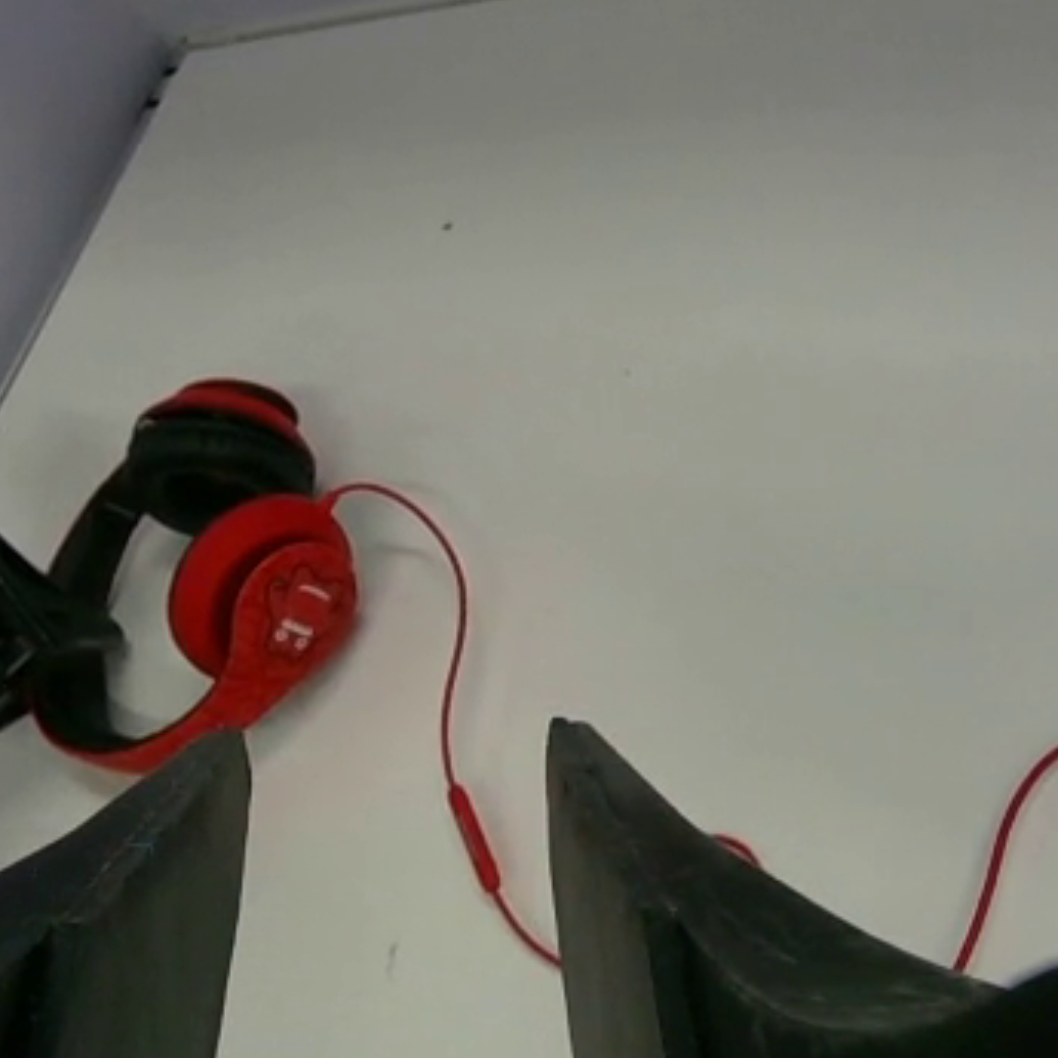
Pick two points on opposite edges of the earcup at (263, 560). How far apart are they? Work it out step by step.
Real size ~ 8.1 cm
Edges: (173, 631), (327, 510)
Size in pixels = sqrt((327 - 173)**2 + (631 - 510)**2) = 196 px
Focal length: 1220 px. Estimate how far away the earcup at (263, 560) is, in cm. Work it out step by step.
Depth = focal length * real size / size in pixels = 1220 * 8.1 / 196 = 50.4 cm
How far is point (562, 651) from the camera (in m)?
0.48
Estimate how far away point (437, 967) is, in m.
0.45
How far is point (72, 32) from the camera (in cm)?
84.1
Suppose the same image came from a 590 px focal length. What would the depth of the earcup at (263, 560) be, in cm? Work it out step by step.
Depth = focal length * real size / size in pixels = 590 * 8.1 / 196 = 24.4 cm
